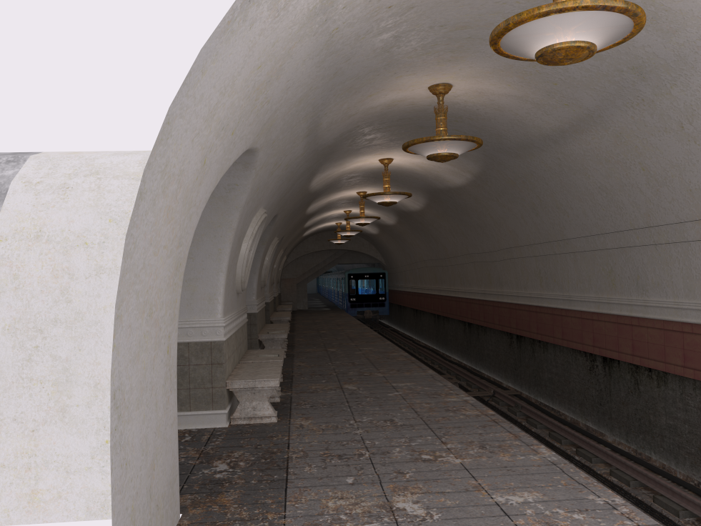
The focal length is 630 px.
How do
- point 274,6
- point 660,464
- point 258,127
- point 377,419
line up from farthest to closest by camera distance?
1. point 660,464
2. point 377,419
3. point 258,127
4. point 274,6

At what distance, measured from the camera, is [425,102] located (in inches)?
342

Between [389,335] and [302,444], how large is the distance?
71.4 ft

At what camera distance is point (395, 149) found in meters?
11.8

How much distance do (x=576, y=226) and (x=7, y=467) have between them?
28.1 ft

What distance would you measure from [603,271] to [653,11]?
5141mm

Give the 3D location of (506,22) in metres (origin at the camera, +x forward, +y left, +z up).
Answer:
(4.10, -1.01, 1.55)

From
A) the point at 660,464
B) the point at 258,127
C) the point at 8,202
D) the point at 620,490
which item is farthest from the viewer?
the point at 660,464

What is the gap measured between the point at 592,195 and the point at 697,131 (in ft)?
9.16

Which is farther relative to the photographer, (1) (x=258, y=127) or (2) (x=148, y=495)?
(1) (x=258, y=127)

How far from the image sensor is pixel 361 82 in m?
6.86

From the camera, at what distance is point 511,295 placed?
13942 mm

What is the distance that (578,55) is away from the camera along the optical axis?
423 centimetres

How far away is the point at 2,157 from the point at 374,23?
322cm

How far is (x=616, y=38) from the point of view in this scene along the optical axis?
427 centimetres

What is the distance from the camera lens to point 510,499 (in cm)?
458

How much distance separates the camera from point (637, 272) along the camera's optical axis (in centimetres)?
876

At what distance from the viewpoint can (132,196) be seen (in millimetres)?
4790

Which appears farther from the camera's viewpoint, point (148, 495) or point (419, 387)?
point (419, 387)

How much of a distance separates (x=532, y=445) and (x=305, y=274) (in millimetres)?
27737

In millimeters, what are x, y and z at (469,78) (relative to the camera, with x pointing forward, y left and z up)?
(7673, -1434, 2225)

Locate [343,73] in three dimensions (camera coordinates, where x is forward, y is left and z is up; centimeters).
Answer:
(611, 7, 183)
